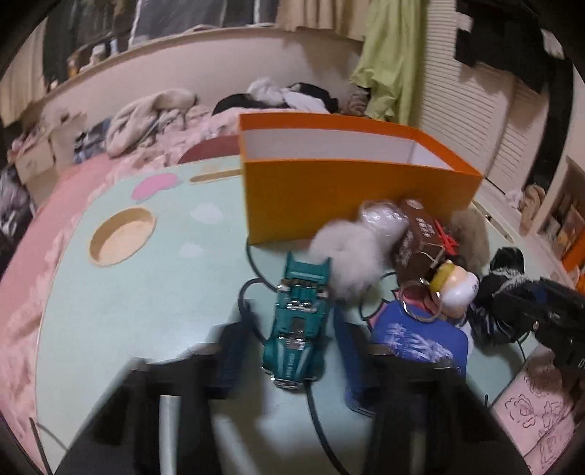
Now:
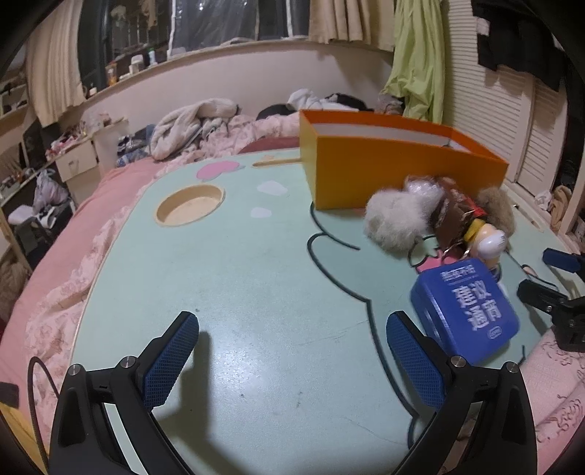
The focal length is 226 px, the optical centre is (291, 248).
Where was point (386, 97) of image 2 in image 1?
[352, 87]
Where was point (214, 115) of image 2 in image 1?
[171, 106]
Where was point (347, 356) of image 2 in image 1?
[281, 433]
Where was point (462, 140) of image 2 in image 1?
[430, 143]
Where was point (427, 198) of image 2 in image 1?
[387, 231]
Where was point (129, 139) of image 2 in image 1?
[86, 134]
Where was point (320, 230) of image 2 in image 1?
[255, 275]
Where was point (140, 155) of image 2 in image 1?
[97, 151]
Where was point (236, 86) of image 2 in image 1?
[196, 75]
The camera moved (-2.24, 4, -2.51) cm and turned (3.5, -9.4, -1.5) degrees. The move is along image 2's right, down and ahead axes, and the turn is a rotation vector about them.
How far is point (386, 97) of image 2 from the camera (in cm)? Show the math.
In image 1: (352, 87)
Lens distortion: too large to triangulate
Estimated depth ~ 96.0 cm
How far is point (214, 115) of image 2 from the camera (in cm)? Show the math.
In image 1: (171, 106)
Lens distortion: too large to triangulate
Estimated depth ~ 99.7 cm
